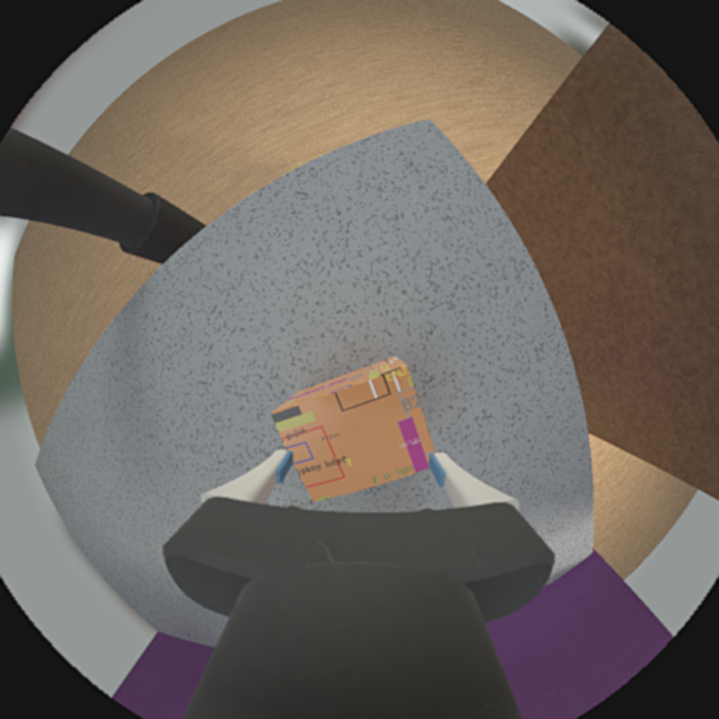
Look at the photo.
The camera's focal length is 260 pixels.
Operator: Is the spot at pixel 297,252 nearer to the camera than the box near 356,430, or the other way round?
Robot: The box near 356,430, I think.
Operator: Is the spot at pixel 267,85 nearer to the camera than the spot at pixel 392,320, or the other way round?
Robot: The spot at pixel 392,320, I think.
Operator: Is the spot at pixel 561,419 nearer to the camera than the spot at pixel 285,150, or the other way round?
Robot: The spot at pixel 561,419, I think.
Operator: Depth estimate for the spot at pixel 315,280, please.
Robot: I'd say 0.238 m.
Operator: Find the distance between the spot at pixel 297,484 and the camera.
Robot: 0.257 m or so.
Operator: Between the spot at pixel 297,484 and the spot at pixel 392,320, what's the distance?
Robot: 0.200 m or so.
